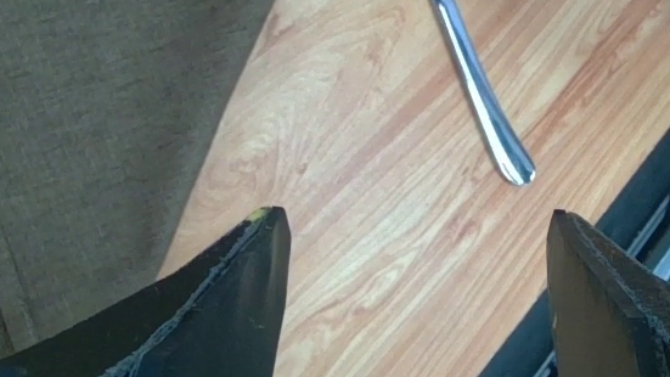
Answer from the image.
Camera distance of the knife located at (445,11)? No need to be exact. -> about 415 mm
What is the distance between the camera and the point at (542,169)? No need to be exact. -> about 436 mm
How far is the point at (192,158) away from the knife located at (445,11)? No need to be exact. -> about 155 mm
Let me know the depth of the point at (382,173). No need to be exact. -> about 407 mm
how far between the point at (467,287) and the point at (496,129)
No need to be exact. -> about 87 mm
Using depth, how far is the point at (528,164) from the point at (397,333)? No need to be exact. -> about 117 mm
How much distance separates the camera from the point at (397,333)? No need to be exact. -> about 409 mm
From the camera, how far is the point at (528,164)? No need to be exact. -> about 431 mm
